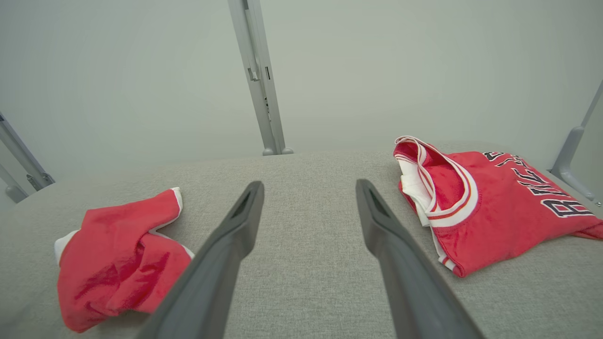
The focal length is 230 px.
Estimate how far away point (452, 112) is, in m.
0.677
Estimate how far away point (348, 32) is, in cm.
59.2
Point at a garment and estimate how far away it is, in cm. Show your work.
Pixel: (122, 262)
Opposite edges: (58, 278), (183, 245)
Size in the image = √((183 - 58)² + (278 - 245)²) = 129 px
Real size ≈ 11.2 cm
Depth = focal length · real size / size in the image = 230 · 11.2 / 129 = 20.0 cm
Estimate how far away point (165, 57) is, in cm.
67.3
